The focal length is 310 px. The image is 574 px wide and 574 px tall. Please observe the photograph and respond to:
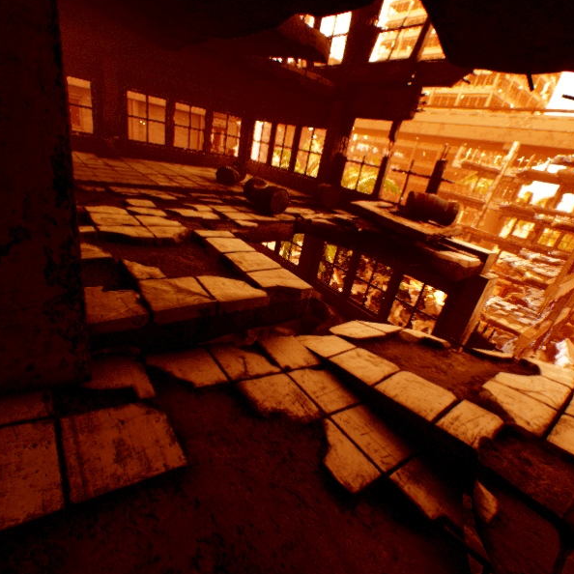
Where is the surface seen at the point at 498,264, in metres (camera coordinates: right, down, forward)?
(28.80, -3.12, 42.32)

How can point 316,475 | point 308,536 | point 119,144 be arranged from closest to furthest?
point 308,536 → point 316,475 → point 119,144

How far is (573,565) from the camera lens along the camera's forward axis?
5.26ft

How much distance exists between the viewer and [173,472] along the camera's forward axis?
163 centimetres

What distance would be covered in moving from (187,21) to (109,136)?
24.2 feet

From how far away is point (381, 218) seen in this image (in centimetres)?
604

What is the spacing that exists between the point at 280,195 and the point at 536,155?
157 feet

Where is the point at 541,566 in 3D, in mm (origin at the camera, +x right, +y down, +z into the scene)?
(1302, 1429, 1588)

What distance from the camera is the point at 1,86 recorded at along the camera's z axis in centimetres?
122

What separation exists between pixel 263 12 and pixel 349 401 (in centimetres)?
364

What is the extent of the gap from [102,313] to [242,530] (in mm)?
1604

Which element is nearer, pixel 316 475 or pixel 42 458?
pixel 42 458

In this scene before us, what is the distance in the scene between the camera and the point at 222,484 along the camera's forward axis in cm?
169

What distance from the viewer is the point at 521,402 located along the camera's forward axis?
8.77 ft

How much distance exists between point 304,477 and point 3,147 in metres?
2.29

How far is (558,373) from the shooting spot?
323 cm

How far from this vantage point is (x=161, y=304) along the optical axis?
2373 millimetres

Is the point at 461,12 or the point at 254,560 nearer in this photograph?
the point at 254,560

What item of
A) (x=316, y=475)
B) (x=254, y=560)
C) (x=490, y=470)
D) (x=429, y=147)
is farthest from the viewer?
(x=429, y=147)

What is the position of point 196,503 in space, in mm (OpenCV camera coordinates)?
(-453, 1089, 1552)

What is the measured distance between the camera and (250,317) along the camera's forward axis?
2904mm

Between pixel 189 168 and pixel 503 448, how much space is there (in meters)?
10.9

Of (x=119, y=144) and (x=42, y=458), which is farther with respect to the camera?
(x=119, y=144)
